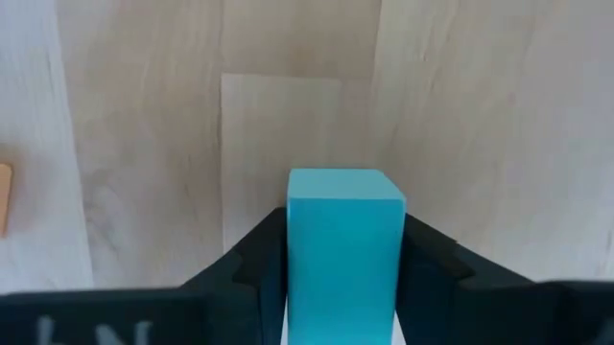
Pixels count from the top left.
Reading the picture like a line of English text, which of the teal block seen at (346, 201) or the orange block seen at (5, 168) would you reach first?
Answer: The orange block.
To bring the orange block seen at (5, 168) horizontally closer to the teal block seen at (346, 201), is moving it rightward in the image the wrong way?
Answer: No.
